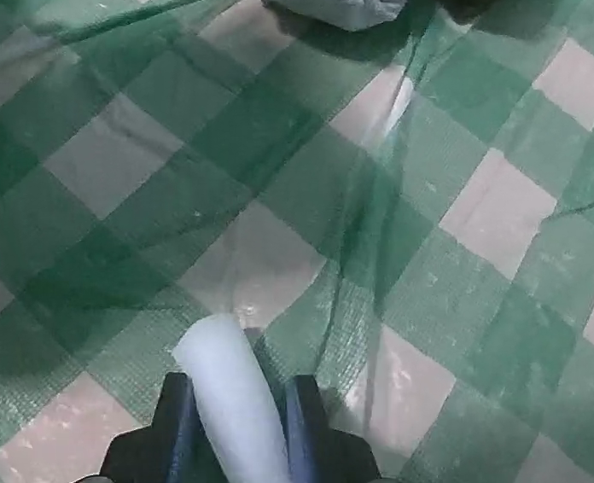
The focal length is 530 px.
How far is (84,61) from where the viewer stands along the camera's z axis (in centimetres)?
16.3

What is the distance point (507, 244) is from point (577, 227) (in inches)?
1.12

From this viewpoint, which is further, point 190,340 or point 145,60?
point 145,60

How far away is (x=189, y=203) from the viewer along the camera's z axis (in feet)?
0.49

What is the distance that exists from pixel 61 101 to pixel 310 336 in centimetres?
11.0

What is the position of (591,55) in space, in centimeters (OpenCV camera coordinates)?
(11.8, -7.3, 17.6)

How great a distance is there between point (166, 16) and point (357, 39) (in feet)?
0.22

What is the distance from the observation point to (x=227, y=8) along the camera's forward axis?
17.3 centimetres

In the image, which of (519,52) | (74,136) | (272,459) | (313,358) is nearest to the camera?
(272,459)

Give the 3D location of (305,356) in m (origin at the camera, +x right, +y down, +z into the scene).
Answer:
(0.003, 0.030, 0.134)

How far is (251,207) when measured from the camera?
151mm

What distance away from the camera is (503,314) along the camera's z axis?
0.473 feet

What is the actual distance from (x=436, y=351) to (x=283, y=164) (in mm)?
70

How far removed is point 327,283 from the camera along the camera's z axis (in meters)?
0.14

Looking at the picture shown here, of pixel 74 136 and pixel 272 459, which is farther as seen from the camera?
pixel 74 136

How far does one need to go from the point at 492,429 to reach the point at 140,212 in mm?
117

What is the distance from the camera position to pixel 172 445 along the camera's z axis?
88 mm

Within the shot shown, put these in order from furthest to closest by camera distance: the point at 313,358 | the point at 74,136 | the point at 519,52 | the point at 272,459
1. the point at 519,52
2. the point at 74,136
3. the point at 313,358
4. the point at 272,459

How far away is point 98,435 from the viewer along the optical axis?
0.382 feet

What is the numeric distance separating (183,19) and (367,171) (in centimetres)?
8.4

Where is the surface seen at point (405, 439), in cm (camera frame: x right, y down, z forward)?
(2.9, 5.1, 12.8)

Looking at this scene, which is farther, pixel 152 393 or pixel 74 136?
pixel 74 136

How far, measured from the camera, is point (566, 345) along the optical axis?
14.2cm
